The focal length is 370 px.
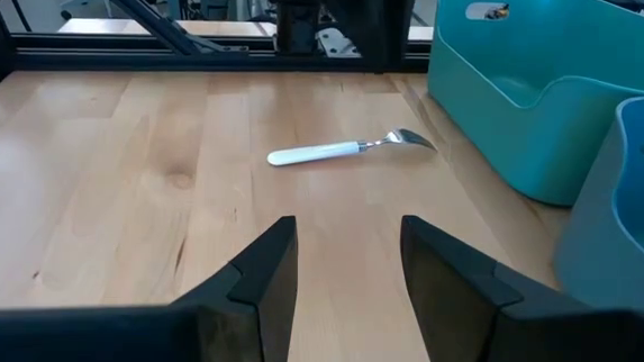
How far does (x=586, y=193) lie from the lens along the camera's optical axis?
231mm

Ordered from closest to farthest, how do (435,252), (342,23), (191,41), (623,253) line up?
(435,252) < (623,253) < (342,23) < (191,41)

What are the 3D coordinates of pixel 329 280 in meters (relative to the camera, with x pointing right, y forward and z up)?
(0.005, 0.242, -0.065)

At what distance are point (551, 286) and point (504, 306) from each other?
0.239m

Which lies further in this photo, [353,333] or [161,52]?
[161,52]

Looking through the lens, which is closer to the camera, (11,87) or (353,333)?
(353,333)

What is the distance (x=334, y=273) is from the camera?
24.7cm

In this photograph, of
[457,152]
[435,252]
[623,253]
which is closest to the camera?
[435,252]

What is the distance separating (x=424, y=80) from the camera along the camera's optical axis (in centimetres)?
48.9

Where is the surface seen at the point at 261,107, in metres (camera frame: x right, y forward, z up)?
(-0.067, 0.400, 0.081)

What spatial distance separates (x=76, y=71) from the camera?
0.424 m

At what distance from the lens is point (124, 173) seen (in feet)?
0.983

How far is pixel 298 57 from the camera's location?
464 mm

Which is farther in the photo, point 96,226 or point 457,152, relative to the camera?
point 457,152

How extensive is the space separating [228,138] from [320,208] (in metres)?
0.124

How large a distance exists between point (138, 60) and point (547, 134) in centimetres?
43.3

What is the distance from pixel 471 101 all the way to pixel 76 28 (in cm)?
53.2

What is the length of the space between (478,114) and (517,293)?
1.068 feet

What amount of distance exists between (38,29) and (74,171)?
0.914ft

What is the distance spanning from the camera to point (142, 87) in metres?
0.411

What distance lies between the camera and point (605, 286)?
0.216 meters

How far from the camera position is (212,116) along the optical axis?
1.239ft

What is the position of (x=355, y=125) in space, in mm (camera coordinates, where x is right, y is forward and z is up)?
(35, 390, 59)
